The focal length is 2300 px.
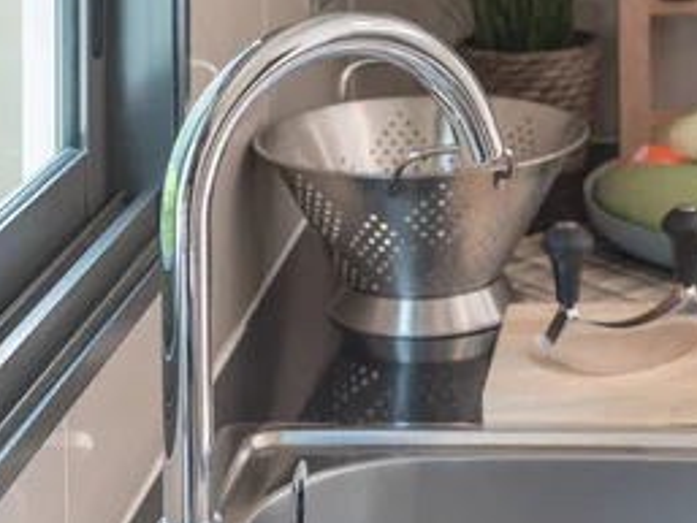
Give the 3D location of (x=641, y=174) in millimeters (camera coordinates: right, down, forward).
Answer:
(266, -79, 2086)

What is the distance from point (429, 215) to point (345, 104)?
30cm

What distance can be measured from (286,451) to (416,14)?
1.18m

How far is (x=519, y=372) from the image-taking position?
1.68m

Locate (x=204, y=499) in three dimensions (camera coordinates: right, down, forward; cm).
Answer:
(-7, 11, 106)

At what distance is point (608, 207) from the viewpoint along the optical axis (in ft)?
6.93

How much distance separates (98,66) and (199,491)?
53 cm

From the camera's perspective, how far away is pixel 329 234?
182 centimetres

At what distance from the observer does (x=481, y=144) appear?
107cm

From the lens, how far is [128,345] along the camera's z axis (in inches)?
55.5

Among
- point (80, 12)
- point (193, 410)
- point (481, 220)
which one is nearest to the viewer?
point (193, 410)

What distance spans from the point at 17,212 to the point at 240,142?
53 centimetres

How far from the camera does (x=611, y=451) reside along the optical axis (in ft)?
5.08

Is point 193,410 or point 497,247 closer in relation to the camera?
point 193,410

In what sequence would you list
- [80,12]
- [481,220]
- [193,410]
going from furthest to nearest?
[481,220]
[80,12]
[193,410]

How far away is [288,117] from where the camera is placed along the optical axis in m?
1.99

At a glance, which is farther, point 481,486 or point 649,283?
point 649,283

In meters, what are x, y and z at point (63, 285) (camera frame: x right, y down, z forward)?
(-0.16, 0.01, 1.30)

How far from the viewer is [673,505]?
1539 mm

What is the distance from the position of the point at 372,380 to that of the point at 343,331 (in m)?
0.13

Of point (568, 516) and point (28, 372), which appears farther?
point (568, 516)

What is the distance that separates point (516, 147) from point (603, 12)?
0.65 m

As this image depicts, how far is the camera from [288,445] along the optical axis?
5.18ft
